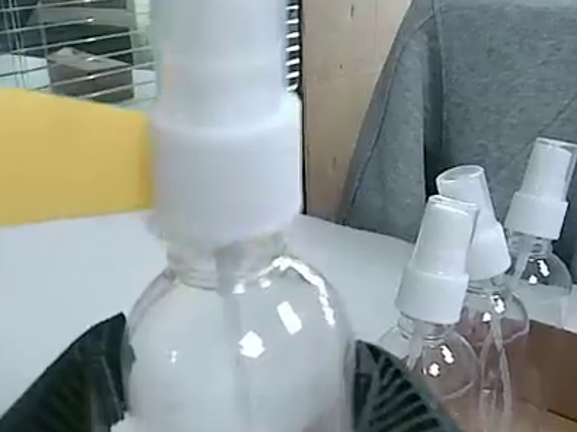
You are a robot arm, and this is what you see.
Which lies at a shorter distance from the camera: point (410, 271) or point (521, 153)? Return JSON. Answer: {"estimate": "point (410, 271)"}
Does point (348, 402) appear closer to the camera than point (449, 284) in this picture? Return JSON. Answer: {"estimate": true}
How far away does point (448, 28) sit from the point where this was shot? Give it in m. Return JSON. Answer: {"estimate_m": 0.511}
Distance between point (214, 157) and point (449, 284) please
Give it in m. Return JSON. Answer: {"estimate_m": 0.150}
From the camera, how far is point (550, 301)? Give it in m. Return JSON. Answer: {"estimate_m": 0.311}
